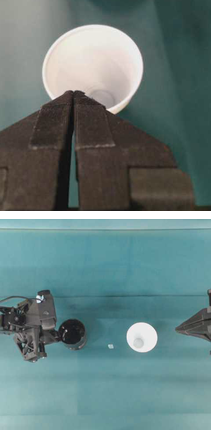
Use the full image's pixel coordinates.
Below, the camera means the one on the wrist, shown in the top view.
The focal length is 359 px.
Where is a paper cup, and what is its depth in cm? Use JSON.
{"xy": [93, 65], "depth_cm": 33.2}
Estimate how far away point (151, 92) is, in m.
0.344
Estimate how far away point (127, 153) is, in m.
0.086
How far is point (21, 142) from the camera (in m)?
0.092
